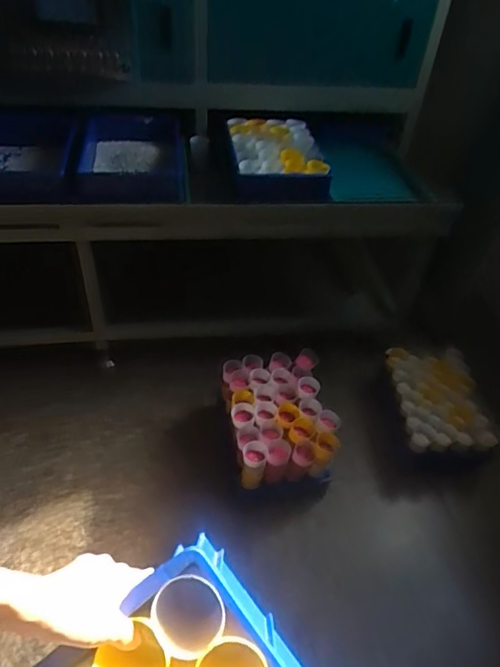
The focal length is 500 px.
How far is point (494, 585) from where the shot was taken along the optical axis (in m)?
1.49

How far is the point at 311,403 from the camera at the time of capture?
1441 millimetres

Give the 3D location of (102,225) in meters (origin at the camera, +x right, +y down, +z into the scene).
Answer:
(-0.385, -0.282, 1.315)

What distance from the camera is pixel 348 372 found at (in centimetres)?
166.9

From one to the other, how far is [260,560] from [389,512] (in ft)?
1.30

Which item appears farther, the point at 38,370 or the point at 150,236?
the point at 38,370

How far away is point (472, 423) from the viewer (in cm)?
142.9

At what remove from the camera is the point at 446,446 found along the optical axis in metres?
1.39

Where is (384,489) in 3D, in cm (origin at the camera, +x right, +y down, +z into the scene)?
(39.0, 45.2, 146.0)

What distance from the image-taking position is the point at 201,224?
1383mm

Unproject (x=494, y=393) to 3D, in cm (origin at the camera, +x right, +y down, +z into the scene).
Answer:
(77.1, 19.0, 158.8)

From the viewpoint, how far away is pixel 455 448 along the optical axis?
4.581ft

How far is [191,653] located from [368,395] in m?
1.25

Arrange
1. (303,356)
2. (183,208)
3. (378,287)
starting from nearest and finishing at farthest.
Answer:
(183,208) → (303,356) → (378,287)

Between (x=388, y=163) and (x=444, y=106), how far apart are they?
243mm

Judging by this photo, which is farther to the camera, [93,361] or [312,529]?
[93,361]

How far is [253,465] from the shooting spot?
124.7cm

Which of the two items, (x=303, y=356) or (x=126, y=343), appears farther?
(x=126, y=343)

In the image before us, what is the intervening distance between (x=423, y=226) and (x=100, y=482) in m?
1.19

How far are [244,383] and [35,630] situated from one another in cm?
104.9

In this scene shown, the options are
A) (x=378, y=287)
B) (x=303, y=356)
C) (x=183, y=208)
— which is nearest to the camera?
(x=183, y=208)

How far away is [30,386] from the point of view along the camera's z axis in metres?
1.63

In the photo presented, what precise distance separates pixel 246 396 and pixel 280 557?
0.46 m
